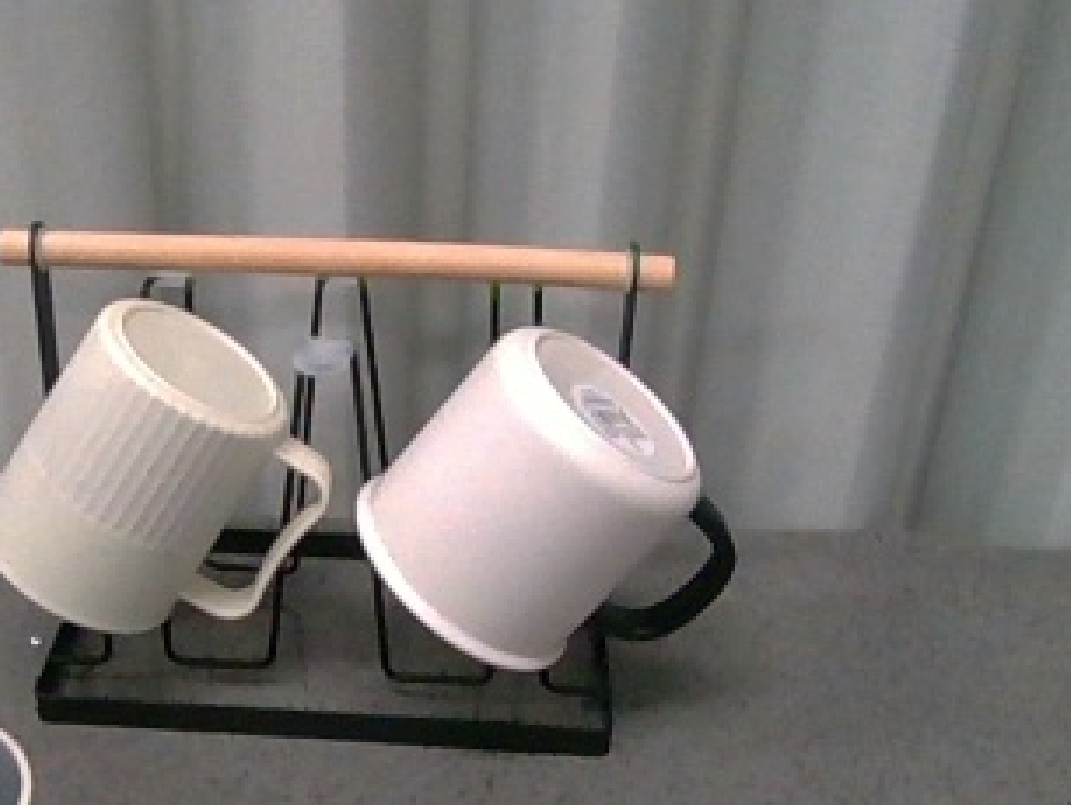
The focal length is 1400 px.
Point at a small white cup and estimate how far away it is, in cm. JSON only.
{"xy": [159, 428], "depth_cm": 46.2}
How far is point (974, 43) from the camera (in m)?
0.57
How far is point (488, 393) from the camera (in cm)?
46.3
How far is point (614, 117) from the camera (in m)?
0.60
